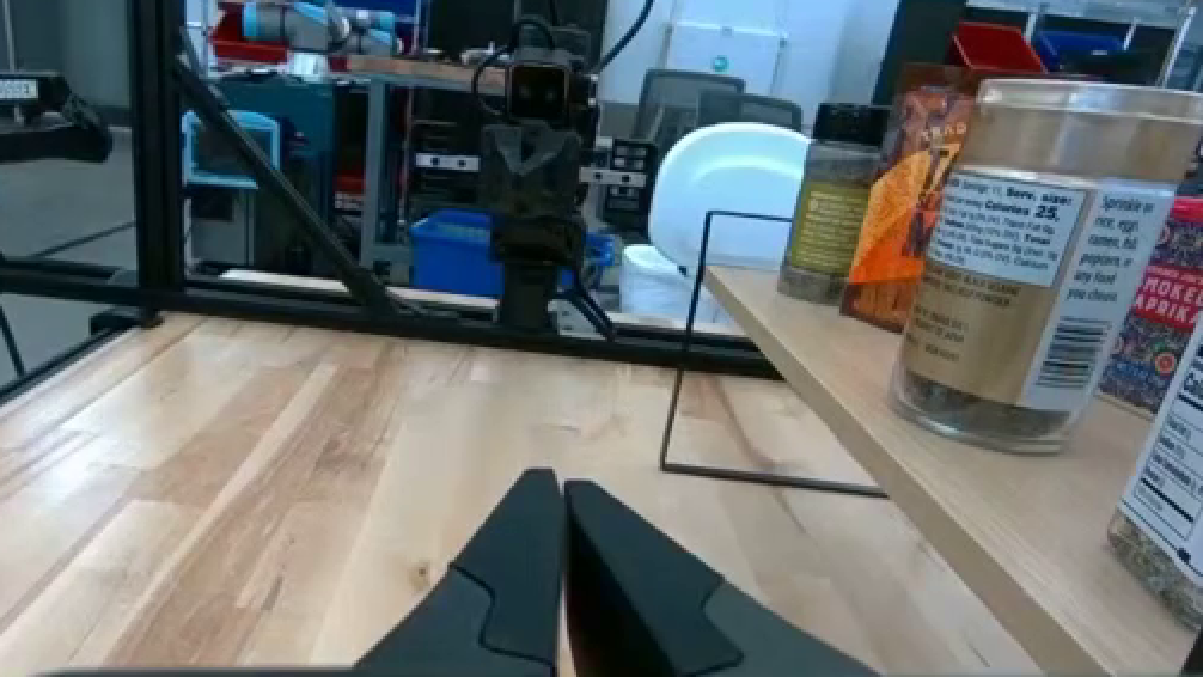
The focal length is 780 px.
Of the lid located at 850,123 and the tan-lidded jar located at 1077,147, the more remote from the camera is the lid.
The physical length of the tan-lidded jar located at 1077,147 comes to roughly 10.9 cm.
